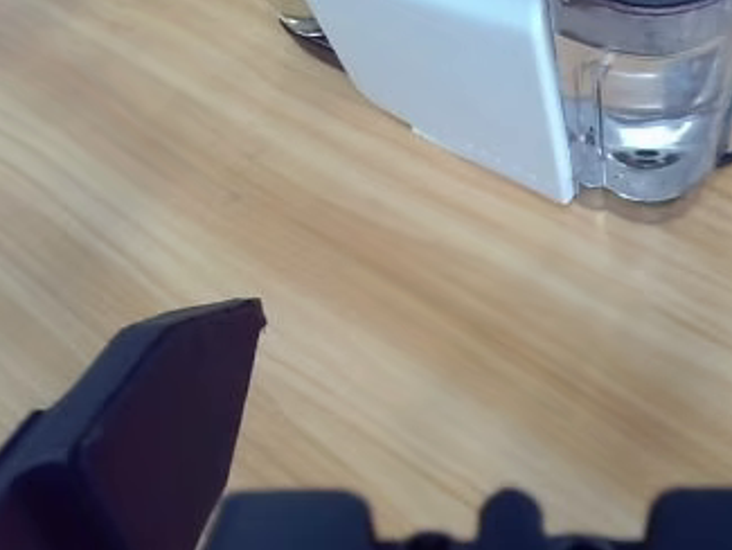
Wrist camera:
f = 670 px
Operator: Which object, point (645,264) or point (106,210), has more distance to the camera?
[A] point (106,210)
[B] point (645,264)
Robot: A
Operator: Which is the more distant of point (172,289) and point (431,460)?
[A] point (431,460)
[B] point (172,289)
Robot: B
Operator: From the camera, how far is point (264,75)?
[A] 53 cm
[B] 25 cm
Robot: A
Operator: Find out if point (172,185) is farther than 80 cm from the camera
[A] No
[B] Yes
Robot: A
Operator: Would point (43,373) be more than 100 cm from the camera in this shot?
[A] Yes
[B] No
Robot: B
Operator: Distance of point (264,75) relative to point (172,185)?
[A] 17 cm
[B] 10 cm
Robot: B
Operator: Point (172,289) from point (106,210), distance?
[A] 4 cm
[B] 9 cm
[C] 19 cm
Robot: B
